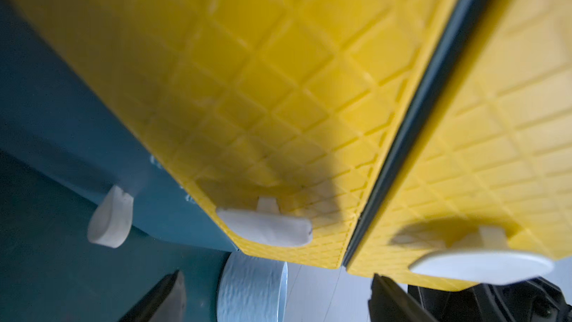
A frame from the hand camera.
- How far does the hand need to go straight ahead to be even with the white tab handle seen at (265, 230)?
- Looks like 9 millimeters.
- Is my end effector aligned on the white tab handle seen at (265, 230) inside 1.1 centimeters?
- No
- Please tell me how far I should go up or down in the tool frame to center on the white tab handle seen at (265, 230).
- It's 21 millimeters up.
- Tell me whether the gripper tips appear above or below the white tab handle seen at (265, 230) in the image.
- The gripper tips appear below the white tab handle seen at (265, 230) in the image.
